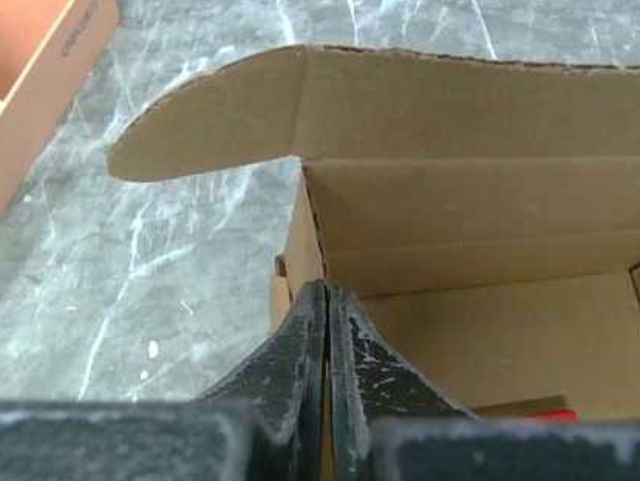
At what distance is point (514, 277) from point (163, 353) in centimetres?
15.8

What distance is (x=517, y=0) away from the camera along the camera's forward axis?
33.7 cm

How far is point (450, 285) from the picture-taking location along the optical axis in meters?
0.269

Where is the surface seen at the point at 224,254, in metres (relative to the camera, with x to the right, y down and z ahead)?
(-0.043, 0.006, 0.275)

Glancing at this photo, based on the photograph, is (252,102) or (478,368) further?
(478,368)

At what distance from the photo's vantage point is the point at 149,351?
0.259 metres

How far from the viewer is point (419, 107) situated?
0.124 meters

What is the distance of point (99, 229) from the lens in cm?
27.3

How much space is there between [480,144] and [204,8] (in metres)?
0.220

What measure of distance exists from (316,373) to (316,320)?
0.99 inches

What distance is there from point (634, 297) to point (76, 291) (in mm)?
257

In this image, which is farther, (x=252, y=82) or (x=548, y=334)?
(x=548, y=334)

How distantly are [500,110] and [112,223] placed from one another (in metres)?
0.197

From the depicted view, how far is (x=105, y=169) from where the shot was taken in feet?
0.925

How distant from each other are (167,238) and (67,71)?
8.9 centimetres

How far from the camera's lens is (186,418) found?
34 mm

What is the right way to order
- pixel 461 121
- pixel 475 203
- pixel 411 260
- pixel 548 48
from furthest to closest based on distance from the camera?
pixel 548 48 > pixel 411 260 > pixel 475 203 > pixel 461 121

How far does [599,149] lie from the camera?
15.3 centimetres

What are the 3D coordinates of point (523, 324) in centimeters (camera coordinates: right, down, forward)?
(9.3, 3.8, 27.6)

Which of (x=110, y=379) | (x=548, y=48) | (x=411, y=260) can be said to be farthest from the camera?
(x=548, y=48)

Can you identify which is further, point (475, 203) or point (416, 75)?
point (475, 203)

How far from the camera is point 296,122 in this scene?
12.3 cm

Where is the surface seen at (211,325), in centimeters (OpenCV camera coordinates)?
(-4.7, 3.7, 26.5)
